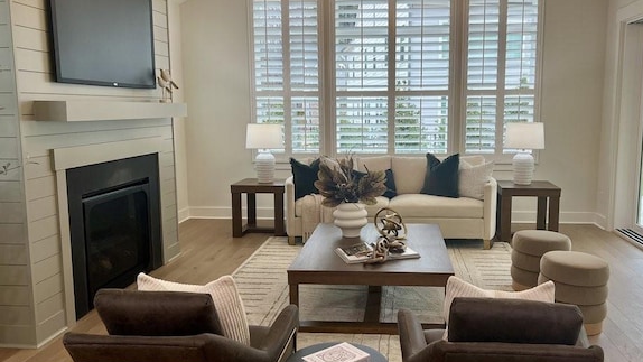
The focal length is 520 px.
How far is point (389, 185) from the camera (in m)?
5.711
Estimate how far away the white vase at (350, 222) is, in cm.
385.5
